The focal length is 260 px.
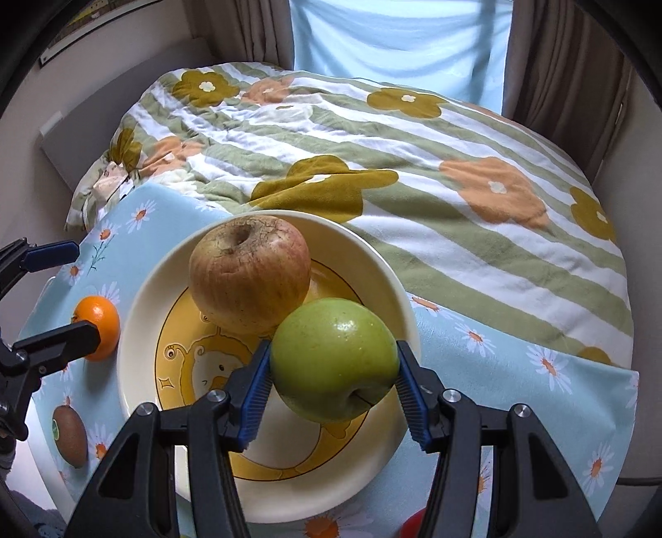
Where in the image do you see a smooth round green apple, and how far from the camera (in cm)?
(335, 358), 8.5 cm

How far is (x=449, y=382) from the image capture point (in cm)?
14.4

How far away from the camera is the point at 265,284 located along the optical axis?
11.6cm

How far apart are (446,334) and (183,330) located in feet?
0.631

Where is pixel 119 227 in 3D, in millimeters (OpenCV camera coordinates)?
(-289, -75, 250)

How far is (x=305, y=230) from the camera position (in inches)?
6.80

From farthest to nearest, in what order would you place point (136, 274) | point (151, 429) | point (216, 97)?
point (216, 97)
point (136, 274)
point (151, 429)

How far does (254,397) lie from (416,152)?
0.634 metres

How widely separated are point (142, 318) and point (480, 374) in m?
0.246

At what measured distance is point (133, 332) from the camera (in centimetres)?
14.3

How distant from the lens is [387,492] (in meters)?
0.112

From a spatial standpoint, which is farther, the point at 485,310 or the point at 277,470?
the point at 485,310

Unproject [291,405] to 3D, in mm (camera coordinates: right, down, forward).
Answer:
(-16, 50, 93)

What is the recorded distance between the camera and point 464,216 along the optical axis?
42.7 centimetres

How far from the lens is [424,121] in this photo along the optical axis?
1.998 ft

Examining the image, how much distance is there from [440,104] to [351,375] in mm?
921

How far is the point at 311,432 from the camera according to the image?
0.130 m

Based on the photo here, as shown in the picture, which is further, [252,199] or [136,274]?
[252,199]
